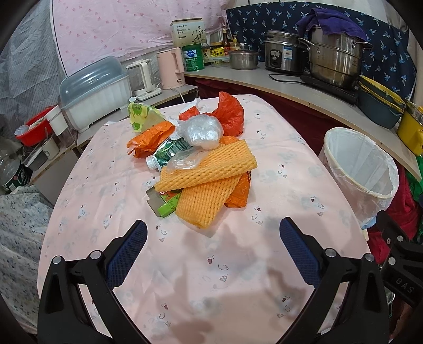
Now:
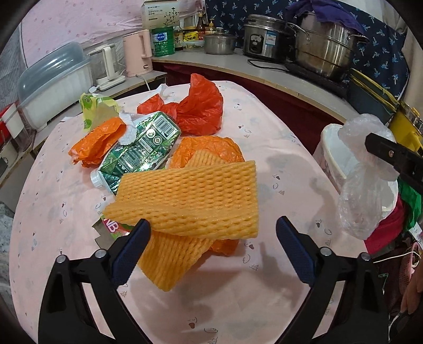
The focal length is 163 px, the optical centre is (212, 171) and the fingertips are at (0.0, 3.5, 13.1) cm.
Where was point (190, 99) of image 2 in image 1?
[219, 110]
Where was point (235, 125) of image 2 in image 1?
[254, 130]
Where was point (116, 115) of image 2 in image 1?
[164, 119]
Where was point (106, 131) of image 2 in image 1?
[160, 130]
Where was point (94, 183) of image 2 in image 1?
[149, 165]
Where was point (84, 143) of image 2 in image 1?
[142, 137]
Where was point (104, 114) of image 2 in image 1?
[154, 119]
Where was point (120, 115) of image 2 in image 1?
[169, 120]
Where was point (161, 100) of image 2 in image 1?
[198, 111]
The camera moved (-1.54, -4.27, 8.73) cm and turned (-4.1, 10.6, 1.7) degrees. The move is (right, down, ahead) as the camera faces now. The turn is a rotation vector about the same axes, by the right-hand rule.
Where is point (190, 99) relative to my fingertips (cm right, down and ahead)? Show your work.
Same point in image 1: (219, 110)
Lens distortion: small
With the camera's turn undone = (219, 110) rotated by (4.1, -10.6, -1.7) degrees = (186, 96)
Parallax in x = 186 − 190 = -4 px, too small to triangulate
Depth ≈ 22.7 cm
Right of the camera ≈ -3.2 cm
Down from the camera ≈ -10.9 cm
Offset = (right, down, depth) − fingertips = (-3.2, -10.9, 22.7) − (0.0, 3.5, 13.1) = (-3.2, -14.4, 9.6) cm
If I closed now, would that point be between the fingertips? no
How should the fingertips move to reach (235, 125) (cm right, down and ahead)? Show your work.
Same point in image 1: (254, 130)
Lens distortion: too large to triangulate
Depth ≈ 30.0 cm
Right of the camera ≈ 4.6 cm
Down from the camera ≈ -8.7 cm
Offset = (right, down, depth) − fingertips = (4.6, -8.7, 30.0) − (0.0, 3.5, 13.1) = (4.6, -12.2, 16.9) cm
If I closed now, would that point be between the fingertips? no
